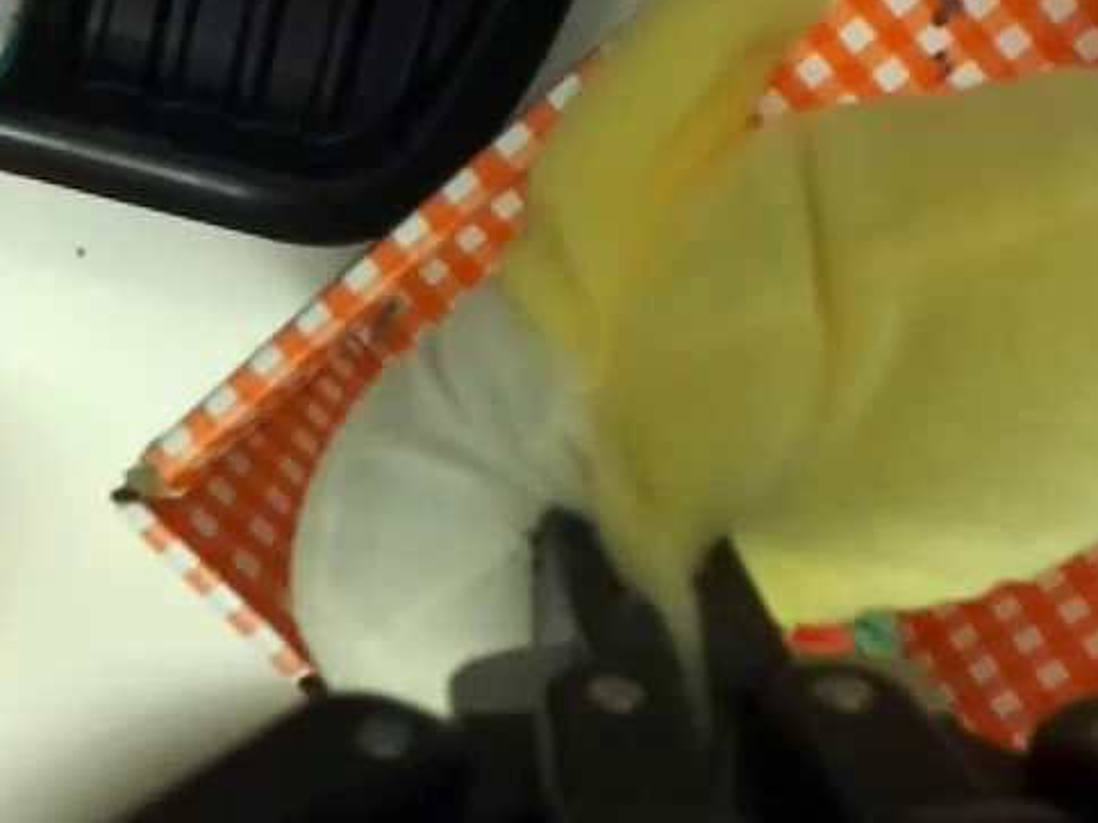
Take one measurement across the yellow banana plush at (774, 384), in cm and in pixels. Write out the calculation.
Real size ≈ 6.0 cm
Edge pixels: (529, 211), (1038, 571)
Size in pixels = sqrt((1038 - 529)^2 + (571 - 211)^2) = 623 px
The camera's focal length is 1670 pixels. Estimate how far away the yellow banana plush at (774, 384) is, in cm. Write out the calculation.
Depth = focal length * real size / size in pixels = 1670 * 6.0 / 623 = 16.1 cm
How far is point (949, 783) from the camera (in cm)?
11.3
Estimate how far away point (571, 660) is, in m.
0.134
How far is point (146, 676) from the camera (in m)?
0.409
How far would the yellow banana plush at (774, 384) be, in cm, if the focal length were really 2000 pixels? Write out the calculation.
Depth = focal length * real size / size in pixels = 2000 * 6.0 / 623 = 19.3 cm
